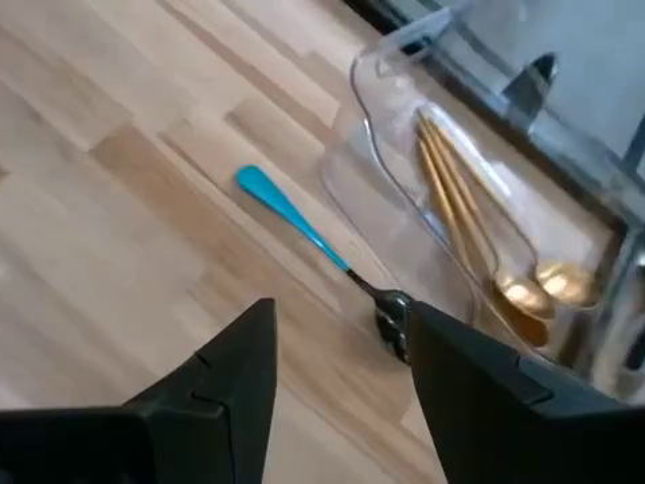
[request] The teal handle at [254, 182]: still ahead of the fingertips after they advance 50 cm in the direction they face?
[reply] no
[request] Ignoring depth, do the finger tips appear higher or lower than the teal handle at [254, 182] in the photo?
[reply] In the photo, the finger tips appear lower than the teal handle at [254, 182].
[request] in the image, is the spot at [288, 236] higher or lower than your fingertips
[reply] The spot at [288, 236] is higher in the image.
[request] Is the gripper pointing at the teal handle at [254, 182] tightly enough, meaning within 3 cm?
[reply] no
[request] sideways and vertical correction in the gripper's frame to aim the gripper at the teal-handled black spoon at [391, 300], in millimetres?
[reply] Shift 48 mm right and 99 mm down.
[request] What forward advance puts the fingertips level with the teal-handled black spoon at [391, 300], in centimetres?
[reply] 19.1 cm.
